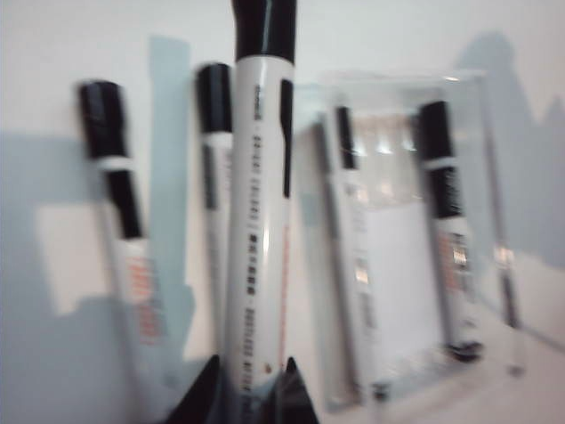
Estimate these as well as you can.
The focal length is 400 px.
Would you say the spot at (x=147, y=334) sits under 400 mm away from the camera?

yes

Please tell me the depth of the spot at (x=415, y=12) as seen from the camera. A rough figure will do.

237 mm

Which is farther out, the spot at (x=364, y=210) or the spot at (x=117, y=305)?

the spot at (x=364, y=210)

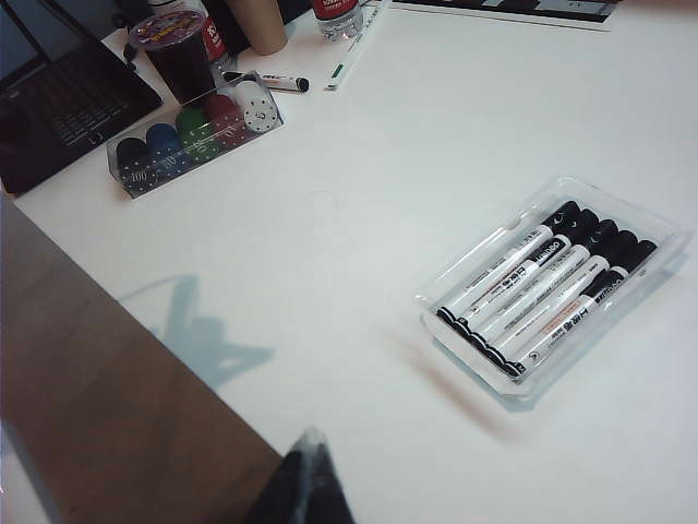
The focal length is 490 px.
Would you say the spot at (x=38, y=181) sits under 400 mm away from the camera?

no

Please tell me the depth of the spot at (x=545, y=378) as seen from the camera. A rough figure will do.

323 mm

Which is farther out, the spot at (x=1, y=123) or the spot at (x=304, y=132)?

the spot at (x=1, y=123)

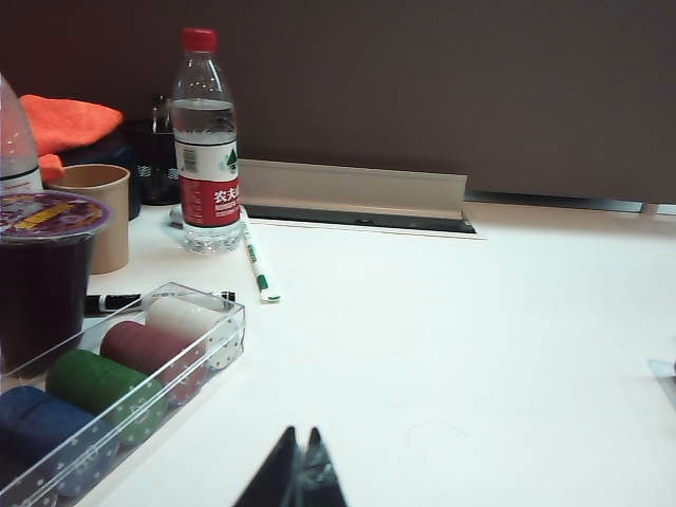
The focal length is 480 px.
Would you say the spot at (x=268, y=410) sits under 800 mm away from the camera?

yes

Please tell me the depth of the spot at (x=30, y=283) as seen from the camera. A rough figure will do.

307 mm

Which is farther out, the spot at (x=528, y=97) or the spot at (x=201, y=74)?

the spot at (x=528, y=97)

